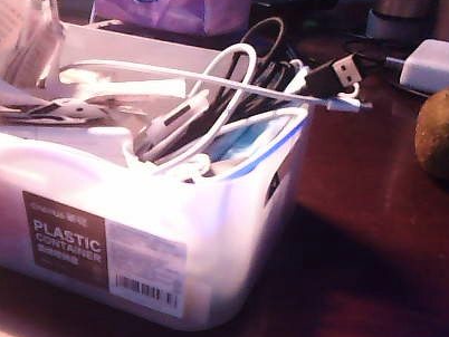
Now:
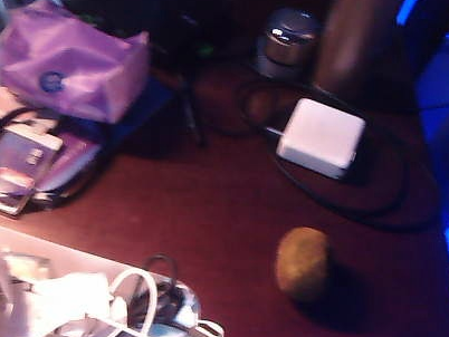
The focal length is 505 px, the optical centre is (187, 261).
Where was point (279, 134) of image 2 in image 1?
[402, 62]
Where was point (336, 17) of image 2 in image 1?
out of view
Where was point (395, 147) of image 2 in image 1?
out of view
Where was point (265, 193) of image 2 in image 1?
[386, 107]
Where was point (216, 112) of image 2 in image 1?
[321, 57]
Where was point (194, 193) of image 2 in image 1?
hidden
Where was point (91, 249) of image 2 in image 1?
hidden
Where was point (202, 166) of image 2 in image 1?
hidden
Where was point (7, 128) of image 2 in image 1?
hidden
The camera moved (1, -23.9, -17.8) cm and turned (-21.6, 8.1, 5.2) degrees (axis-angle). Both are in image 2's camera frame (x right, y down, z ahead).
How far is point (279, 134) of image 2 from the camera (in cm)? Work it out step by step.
In image 1: (402, 62)
Lens distortion: small
With the camera's turn undone = (402, 62) rotated by (21.6, -8.1, -5.2) degrees = (335, -213)
Shift in y = -213 - 134 = -347 px
Pixels from centre = -213 - 261 = -474 px
Depth = (focal length × move down - pixels from centre × move ahead) / shift = (505 × (-23.9) - (-474) × (-17.8)) / (-347) = (-12069.5 - 8437.2) / (-347) = -20506.7 / (-347) = 59.1 cm
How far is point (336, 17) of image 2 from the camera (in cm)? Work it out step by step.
In image 1: out of view, so can't triangulate
Depth by eye ≈ 55.9 cm
